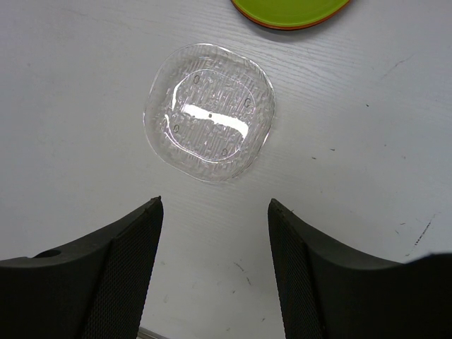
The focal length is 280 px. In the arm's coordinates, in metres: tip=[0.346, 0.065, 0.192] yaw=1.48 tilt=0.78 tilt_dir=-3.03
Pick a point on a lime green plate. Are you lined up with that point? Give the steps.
Lime green plate: pixel (280, 14)
Spot straight below the gripper: (251, 168)
Gap right in the image ≈ 0.029 m
Gap up in the image ≈ 0.158 m
Image right, in the arm's axes = (cos(yaw), sin(yaw)) = (cos(1.48), sin(1.48)) = (0.091, 0.996)
Image up, in the arm's axes = (-sin(yaw), cos(yaw)) = (-0.996, 0.091)
Move = gap right × image right + gap up × image up = 0.029 × (0.091, 0.996) + 0.158 × (-0.996, 0.091) = (-0.155, 0.043) m
Target = tip + move = (0.346, 0.065) + (-0.155, 0.043) = (0.191, 0.108) m
Length of the move = √((-0.155)² + 0.043²) = 0.161 m
Lined up (within 0.02 m)? 0.161 ≥ 0.02, so no
